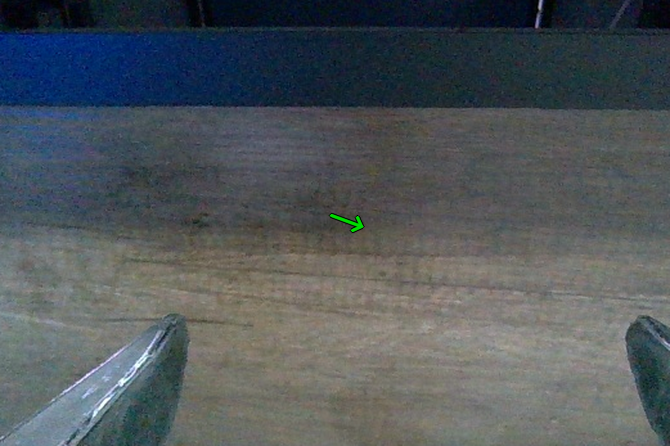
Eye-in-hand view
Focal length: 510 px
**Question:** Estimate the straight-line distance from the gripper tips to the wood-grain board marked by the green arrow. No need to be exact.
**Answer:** 15cm.

